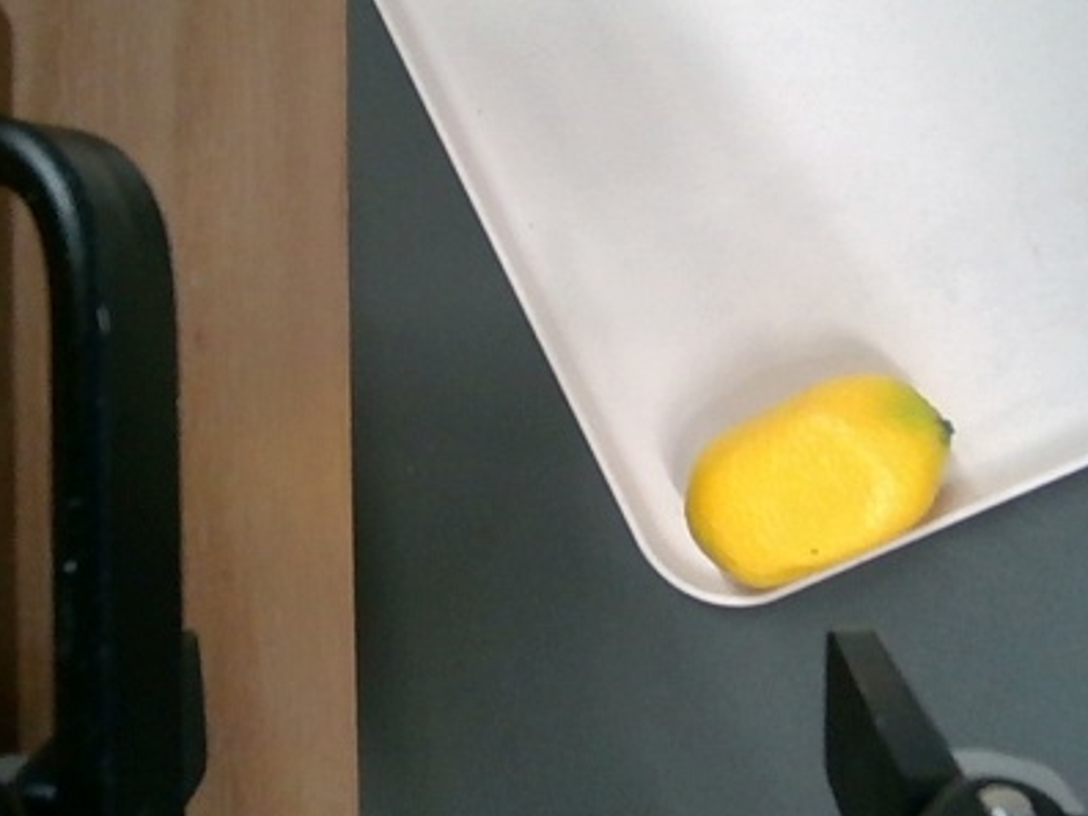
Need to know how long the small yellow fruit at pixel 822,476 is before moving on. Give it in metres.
It measures roughly 0.080 m.
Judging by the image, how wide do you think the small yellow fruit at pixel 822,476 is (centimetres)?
I'd estimate 4.8 cm.
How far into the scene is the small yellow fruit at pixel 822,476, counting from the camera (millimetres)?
304 mm from the camera.
